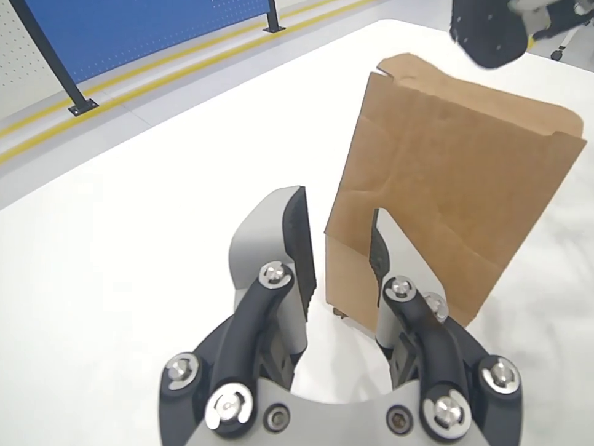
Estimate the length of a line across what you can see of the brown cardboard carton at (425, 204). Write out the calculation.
True size: about 8.5 cm
Edge pixels: (342, 175), (524, 239)
Apparent size = sqrt((524 - 342)^2 + (239 - 175)^2) = 193 px
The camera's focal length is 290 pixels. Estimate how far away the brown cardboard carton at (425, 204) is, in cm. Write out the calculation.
Distance from the camera = focal length * true size / apparent size = 290 * 8.5 / 193 = 12.8 cm
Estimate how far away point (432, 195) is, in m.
0.131
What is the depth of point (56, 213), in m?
0.293
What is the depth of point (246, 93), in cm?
43.7
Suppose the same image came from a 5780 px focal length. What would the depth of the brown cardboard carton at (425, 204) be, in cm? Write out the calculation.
Distance from the camera = focal length * true size / apparent size = 5780 * 8.5 / 193 = 254.6 cm
